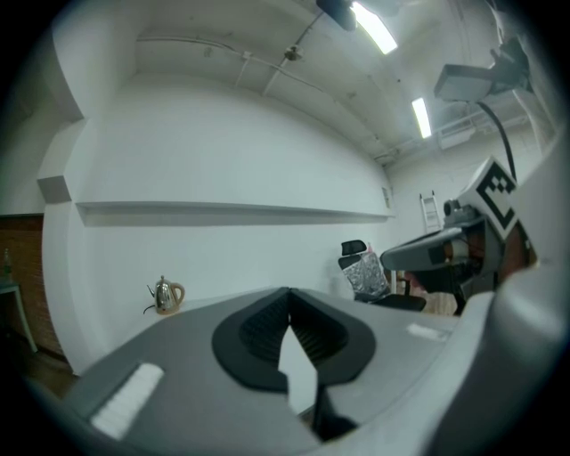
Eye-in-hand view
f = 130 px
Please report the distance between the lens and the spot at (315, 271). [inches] 56.3 inches
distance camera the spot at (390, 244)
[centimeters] 284.2 centimeters
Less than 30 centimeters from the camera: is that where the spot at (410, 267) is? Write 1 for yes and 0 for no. 1
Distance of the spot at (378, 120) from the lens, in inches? 74.8 inches
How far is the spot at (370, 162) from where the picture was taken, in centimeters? 266.5 centimeters
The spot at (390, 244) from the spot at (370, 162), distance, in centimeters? 204.6 centimeters
